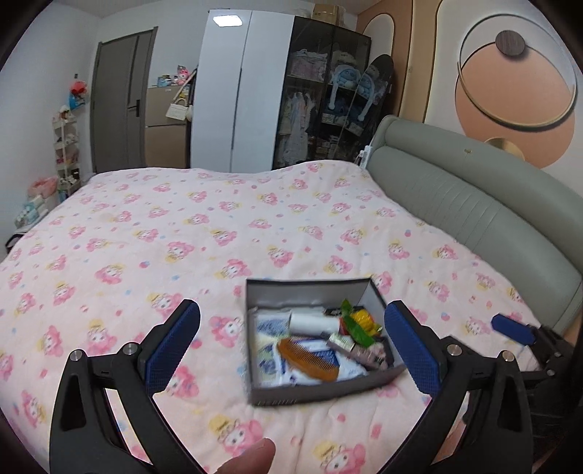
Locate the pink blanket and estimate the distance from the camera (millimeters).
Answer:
[182, 237], 682 millimeters

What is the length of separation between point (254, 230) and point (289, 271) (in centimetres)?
23.1

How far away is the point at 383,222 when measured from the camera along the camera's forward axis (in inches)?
32.22

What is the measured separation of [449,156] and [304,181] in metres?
0.775

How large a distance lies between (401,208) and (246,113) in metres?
1.551

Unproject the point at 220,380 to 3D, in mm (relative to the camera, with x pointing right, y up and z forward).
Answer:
(-130, -264, 339)

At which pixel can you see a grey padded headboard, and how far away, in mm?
(474, 204), 680 mm

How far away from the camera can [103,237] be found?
0.581m

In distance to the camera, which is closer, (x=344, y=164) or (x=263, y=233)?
(x=263, y=233)

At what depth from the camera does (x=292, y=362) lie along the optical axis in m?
0.340

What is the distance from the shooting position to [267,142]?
191.3cm

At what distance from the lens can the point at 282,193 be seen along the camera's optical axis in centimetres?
108.3

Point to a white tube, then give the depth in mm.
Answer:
(308, 321), 419 mm

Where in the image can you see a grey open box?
(310,392)

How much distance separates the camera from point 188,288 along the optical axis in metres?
0.514

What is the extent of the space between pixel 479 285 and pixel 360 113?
1.960 meters

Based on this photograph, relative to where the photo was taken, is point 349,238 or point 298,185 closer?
point 349,238

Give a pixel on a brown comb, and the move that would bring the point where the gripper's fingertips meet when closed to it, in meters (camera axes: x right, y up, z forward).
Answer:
(308,359), offset (0.032, -0.178, 0.219)

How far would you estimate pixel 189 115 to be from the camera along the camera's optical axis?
1642mm

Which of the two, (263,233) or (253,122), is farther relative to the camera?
(253,122)

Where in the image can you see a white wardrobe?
(237, 91)

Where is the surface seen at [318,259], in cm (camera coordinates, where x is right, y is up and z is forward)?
(8.8, -6.7, 70.0)

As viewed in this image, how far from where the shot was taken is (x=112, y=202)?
30.59 inches
